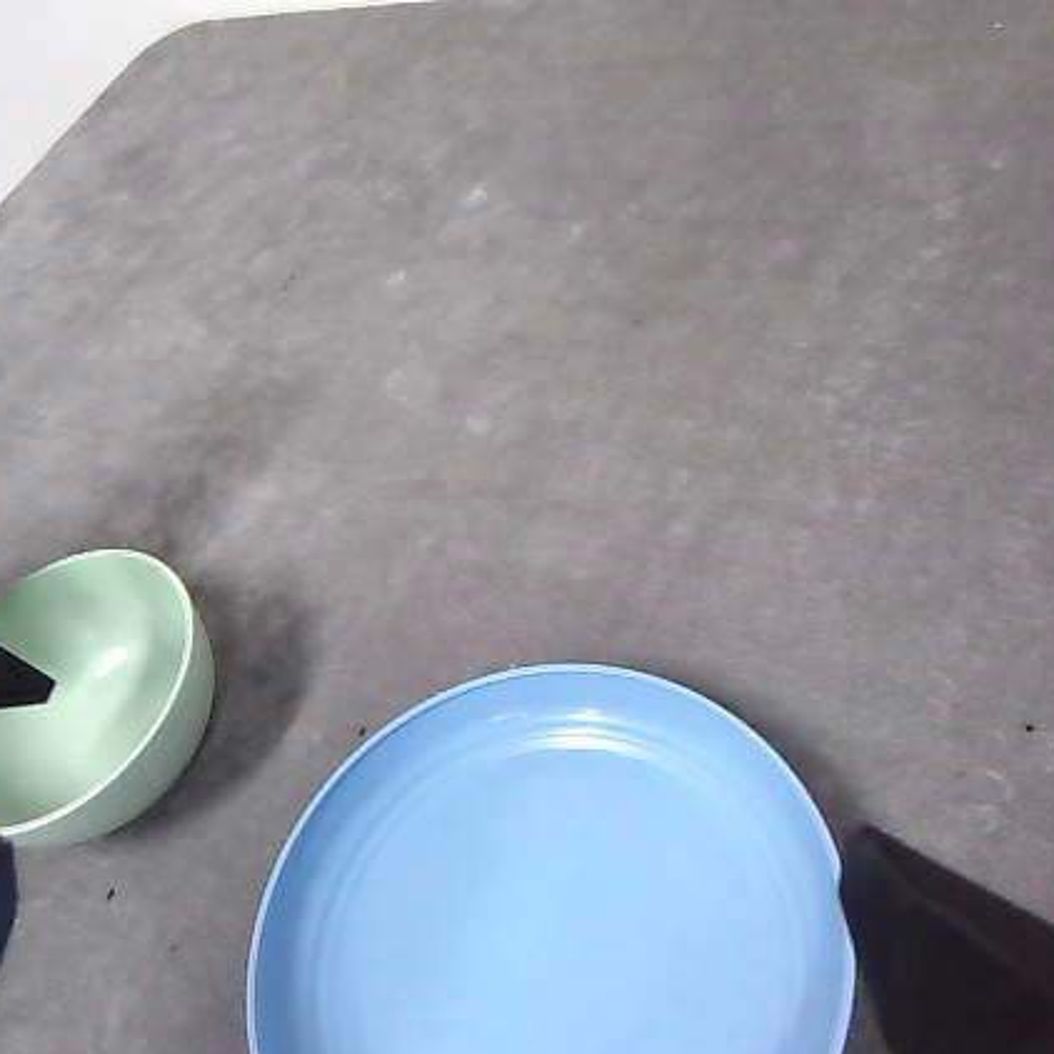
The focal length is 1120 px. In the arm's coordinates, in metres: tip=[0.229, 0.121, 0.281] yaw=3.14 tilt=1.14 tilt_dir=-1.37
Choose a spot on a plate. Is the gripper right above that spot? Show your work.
Plate: pixel (555, 930)
Spot straight below the gripper: below the picture
Gap right in the picture ≈ -0.057 m
Gap up in the picture ≈ 0.109 m
Picture right, in the arm's axes = (cos(yaw), sin(yaw)) = (cos(3.14), sin(3.14)) = (-1.000, 0.002)
Picture up, in the arm's axes = (-sin(yaw), cos(yaw)) = (-0.002, -1.000)
Move = gap right * picture right + gap up * picture up = -0.057 * (-1.000, 0.002) + 0.109 * (-0.002, -1.000) = (0.057, -0.109) m
Target = tip + move = (0.229, 0.121) + (0.057, -0.109) = (0.286, 0.012) m
Length of the move = sqrt(0.057^2 + (-0.109)^2) = 0.123 m
Lined up (within 0.02 m)? 0.123 >= 0.02, so no
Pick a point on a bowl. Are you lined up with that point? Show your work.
Bowl: pixel (81, 690)
Spot straight below the gripper: below the picture
Gap right in the picture ≈ -0.274 m
Gap up in the picture ≈ 0.259 m
Picture right, in the arm's axes = (cos(yaw), sin(yaw)) = (cos(3.14), sin(3.14)) = (-1.000, 0.002)
Picture up, in the arm's axes = (-sin(yaw), cos(yaw)) = (-0.002, -1.000)
Move = gap right * picture right + gap up * picture up = -0.274 * (-1.000, 0.002) + 0.259 * (-0.002, -1.000) = (0.273, -0.260) m
Target = tip + move = (0.229, 0.121) + (0.273, -0.260) = (0.502, -0.139) m
Length of the move = sqrt(0.273^2 + (-0.260)^2) = 0.377 m
Lined up (within 0.02 m)? 0.377 >= 0.02, so no
